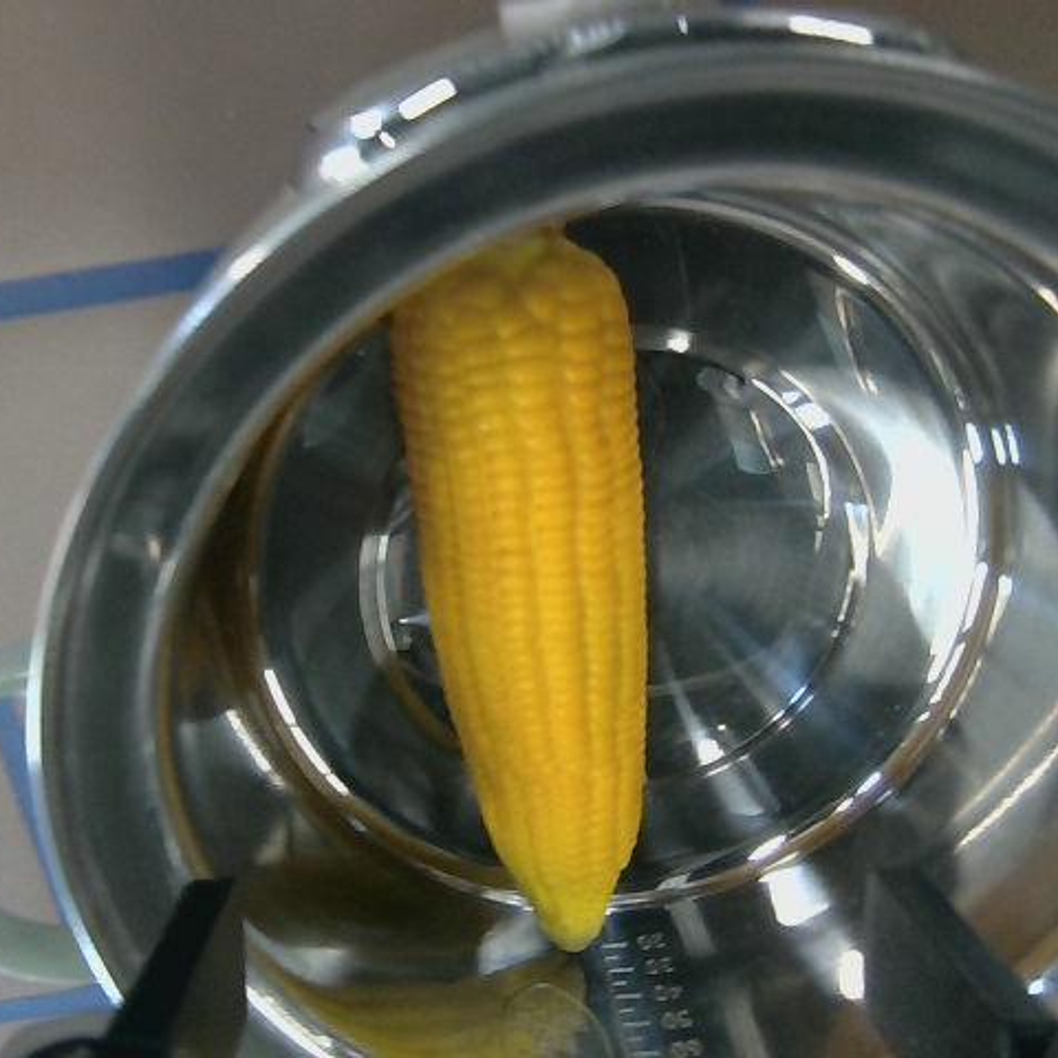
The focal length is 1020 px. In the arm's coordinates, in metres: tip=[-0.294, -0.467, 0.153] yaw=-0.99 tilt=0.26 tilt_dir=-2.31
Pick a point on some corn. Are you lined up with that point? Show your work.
Corn: at (512, 347)
Going straight down, the gripper lands at: (503, 693)
Offset right in the image ≈ 0.000 m
Offset up in the image ≈ 0.075 m
Image right, in the arm's axes = (cos(yaw), sin(yaw)) = (cos(-0.99), sin(-0.99)) = (0.549, -0.836)
Image up, in the arm's axes = (-sin(yaw), cos(yaw)) = (0.836, 0.549)
Move = offset right * image right + offset up * image up = 0.000 * (0.549, -0.836) + 0.075 * (0.836, 0.549) = (0.063, 0.041) m
New position = tip + move = (-0.294, -0.467) + (0.063, 0.041) = (-0.231, -0.426) m
Length of the move = sqrt(0.063^2 + 0.041^2) = 0.075 m
Lined up (within 0.02 m)? 0.075 >= 0.02, so no
